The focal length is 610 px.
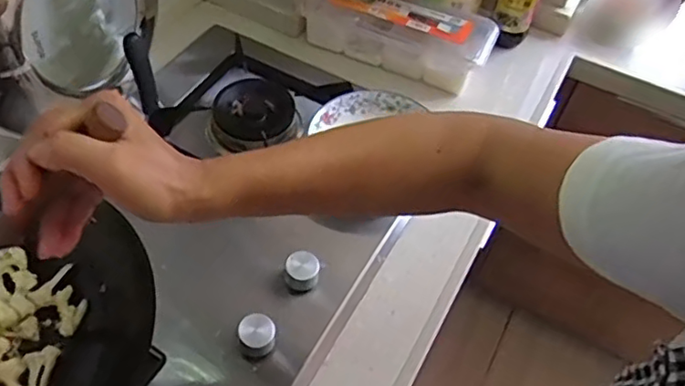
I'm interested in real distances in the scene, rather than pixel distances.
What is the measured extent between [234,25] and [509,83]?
1.455ft

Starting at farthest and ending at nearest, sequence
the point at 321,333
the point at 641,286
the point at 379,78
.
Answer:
1. the point at 379,78
2. the point at 321,333
3. the point at 641,286

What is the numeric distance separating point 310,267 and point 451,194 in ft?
0.94

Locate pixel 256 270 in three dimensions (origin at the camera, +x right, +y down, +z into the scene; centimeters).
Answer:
(-9.8, 8.7, 69.5)

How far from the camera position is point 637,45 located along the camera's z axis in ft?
3.63

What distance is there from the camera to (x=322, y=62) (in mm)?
940

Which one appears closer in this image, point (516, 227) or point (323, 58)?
point (516, 227)

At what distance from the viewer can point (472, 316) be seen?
5.067 ft

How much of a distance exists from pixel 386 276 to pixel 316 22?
0.40m

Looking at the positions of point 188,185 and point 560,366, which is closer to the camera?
point 188,185

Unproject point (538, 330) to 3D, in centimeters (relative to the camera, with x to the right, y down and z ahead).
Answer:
(46.7, 32.8, 154.4)

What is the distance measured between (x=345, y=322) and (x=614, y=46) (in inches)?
28.08

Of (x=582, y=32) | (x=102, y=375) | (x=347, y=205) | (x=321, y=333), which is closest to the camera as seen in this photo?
(x=347, y=205)

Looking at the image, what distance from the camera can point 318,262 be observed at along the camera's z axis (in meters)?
0.68

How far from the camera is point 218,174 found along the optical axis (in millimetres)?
369

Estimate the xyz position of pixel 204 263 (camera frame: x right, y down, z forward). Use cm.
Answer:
(-15.6, 7.9, 68.9)

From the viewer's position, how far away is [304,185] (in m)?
0.39

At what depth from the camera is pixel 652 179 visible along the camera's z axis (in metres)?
0.32

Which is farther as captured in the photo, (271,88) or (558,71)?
(558,71)

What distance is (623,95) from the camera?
3.181 feet

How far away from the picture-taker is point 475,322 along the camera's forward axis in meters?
1.55

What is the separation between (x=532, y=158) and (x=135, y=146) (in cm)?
24.4

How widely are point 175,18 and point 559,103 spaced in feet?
2.09
